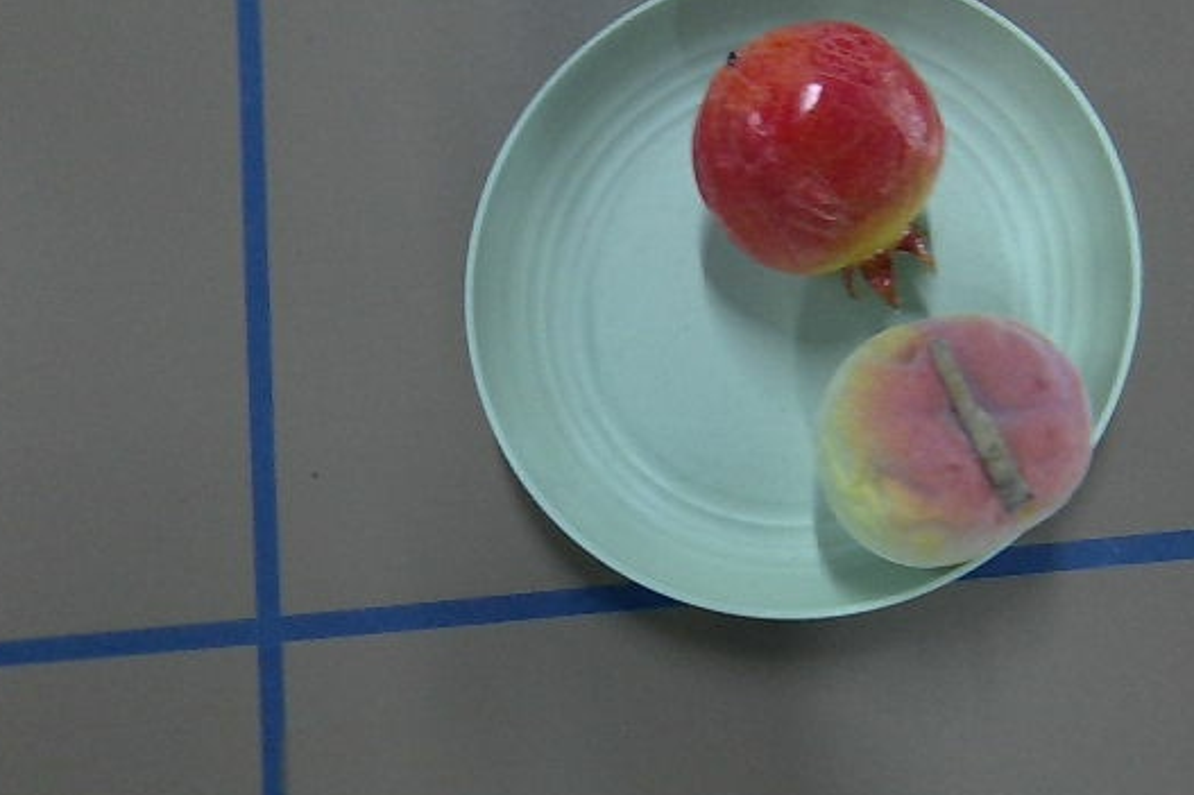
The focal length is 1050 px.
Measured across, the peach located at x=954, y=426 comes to 8 centimeters.
